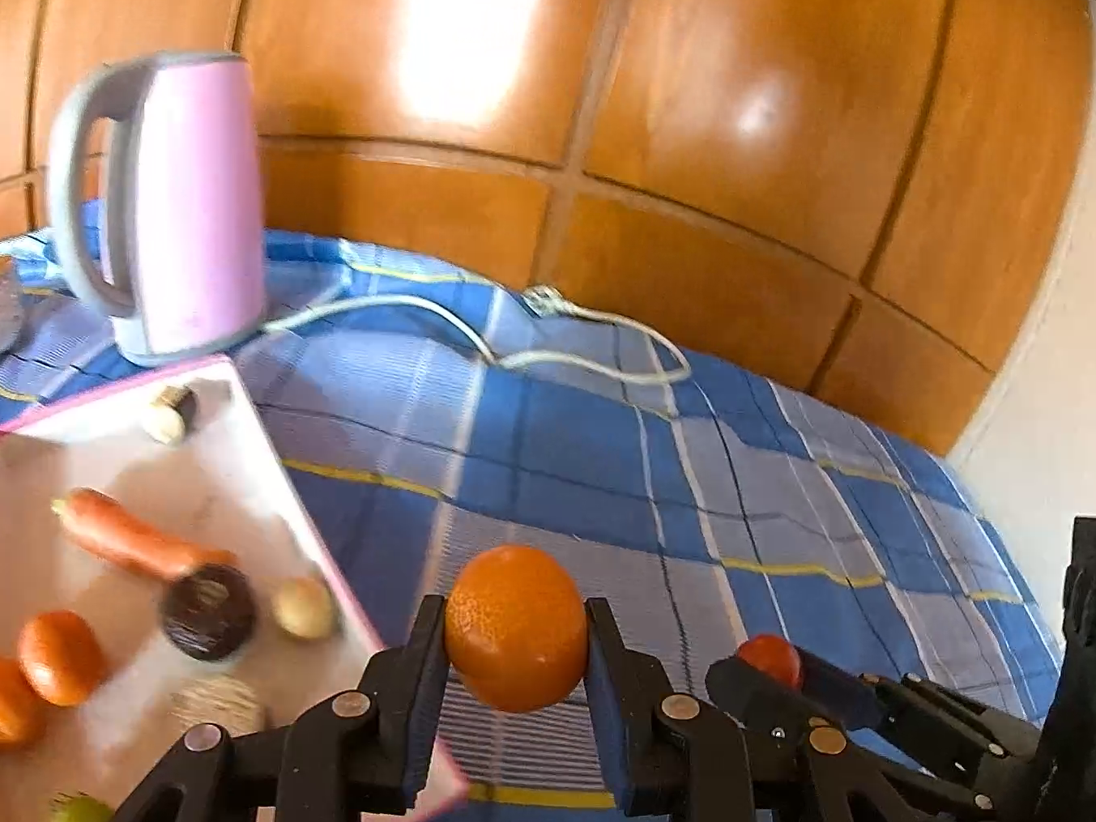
The orange @ 514,611 stays put; to reach it, must the carrot move farther from the camera or closer to it?
closer
To reach where the pink kettle sits, must the orange @ 514,611 move closer to the camera or farther from the camera?
farther
The orange @ 514,611 is the target. Which way does the pink kettle have to move in the image to reach it, right or left?
right
